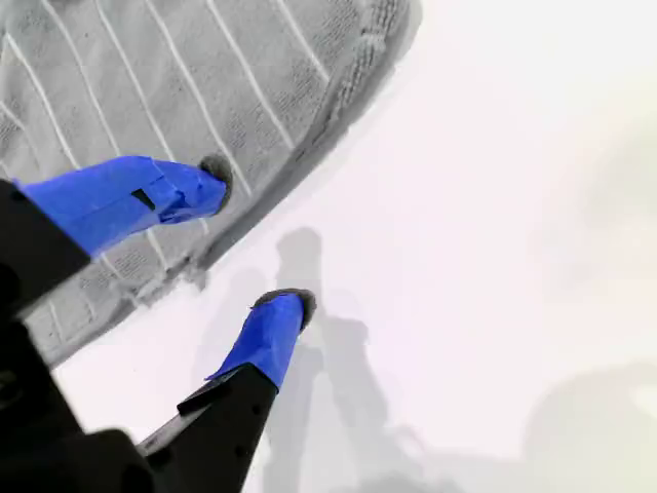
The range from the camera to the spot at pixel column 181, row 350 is 0.207 m.
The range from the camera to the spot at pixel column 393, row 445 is 0.164 m.
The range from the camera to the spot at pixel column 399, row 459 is 0.163 m.
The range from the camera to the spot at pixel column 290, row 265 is 0.183 m.
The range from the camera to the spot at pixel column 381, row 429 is 0.166 m.
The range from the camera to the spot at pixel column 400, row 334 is 0.164 m.
